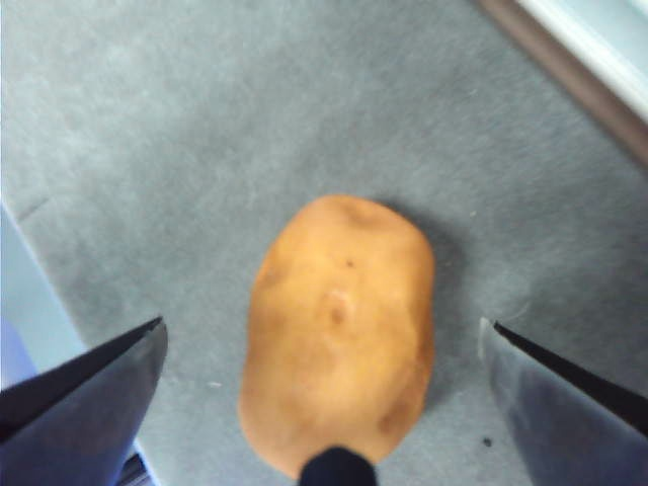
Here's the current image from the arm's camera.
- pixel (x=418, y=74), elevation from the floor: 0 mm.
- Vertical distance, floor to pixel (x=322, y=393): 55 mm.
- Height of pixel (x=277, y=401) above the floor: 53 mm.
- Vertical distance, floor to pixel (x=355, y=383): 54 mm.
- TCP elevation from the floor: 49 mm.
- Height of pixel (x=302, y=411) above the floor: 54 mm.
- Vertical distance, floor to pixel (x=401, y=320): 51 mm.
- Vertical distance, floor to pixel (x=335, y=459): 83 mm.
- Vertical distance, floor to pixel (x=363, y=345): 55 mm.
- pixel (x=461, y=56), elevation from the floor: 0 mm.
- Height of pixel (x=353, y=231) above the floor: 50 mm.
